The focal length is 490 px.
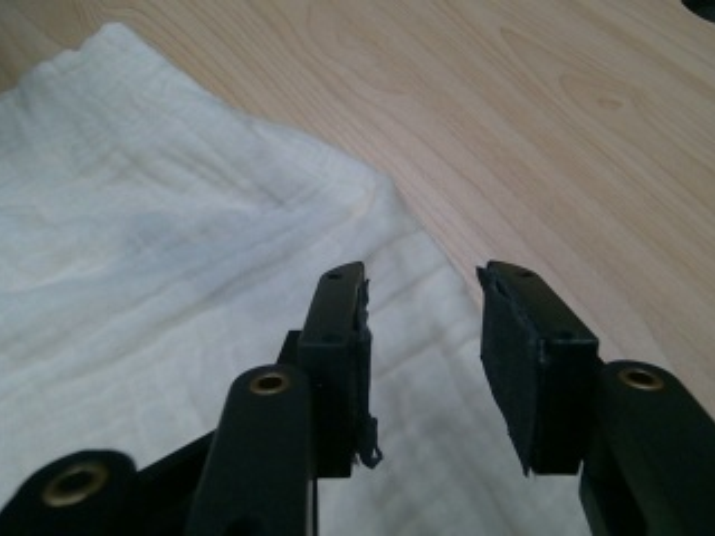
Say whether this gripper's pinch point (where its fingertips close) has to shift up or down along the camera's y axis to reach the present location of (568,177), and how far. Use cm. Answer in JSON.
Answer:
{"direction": "up", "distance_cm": 4.0}

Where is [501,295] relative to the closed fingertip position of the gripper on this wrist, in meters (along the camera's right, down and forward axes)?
(0.011, -0.001, -0.027)

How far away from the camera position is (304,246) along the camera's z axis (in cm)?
17.1

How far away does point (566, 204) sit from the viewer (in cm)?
17.0

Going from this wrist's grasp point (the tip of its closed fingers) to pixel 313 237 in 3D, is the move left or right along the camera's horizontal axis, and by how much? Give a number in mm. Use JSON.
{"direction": "left", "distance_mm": 30}

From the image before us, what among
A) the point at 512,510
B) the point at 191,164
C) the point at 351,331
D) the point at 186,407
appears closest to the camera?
the point at 351,331

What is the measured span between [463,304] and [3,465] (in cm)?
14.3

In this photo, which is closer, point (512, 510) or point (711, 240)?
point (512, 510)

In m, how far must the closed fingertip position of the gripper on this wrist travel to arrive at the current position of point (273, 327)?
0.06

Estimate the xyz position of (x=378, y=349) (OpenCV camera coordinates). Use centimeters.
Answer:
(0.7, 2.5, 15.0)

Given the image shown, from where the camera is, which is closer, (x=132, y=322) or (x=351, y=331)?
(x=351, y=331)

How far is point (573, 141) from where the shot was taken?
184mm

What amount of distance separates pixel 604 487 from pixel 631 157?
0.15 meters

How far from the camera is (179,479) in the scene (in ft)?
0.20

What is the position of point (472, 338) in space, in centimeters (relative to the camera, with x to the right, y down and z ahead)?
(3.6, 2.2, 14.9)

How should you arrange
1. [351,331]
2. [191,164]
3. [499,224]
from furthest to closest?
[191,164] > [499,224] > [351,331]

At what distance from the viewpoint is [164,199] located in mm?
186

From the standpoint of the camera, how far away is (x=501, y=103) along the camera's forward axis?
7.72 inches

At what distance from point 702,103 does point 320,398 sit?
205 mm

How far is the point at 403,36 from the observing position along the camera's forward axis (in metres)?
0.22

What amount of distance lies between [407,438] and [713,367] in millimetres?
94

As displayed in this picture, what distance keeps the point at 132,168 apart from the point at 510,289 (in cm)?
16.5

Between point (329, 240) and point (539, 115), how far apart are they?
3.94 inches

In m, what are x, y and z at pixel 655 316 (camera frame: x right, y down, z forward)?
(0.094, 0.015, 0.147)

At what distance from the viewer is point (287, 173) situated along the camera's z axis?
0.19 m

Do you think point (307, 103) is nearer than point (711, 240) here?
No

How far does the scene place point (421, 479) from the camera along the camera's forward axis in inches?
5.17
